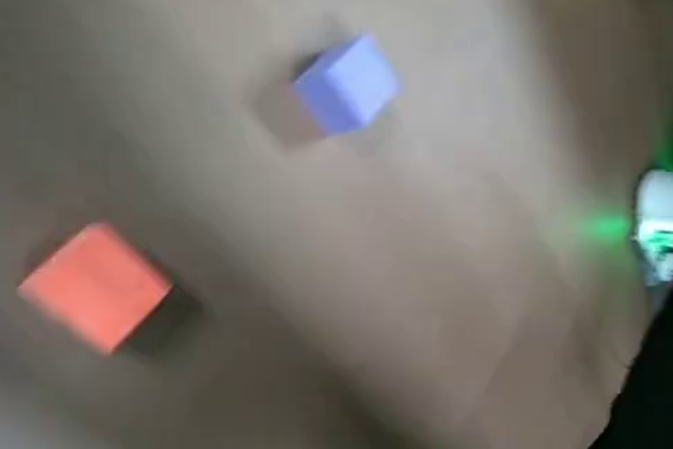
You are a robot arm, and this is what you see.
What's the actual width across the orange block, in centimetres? 6.9 centimetres.
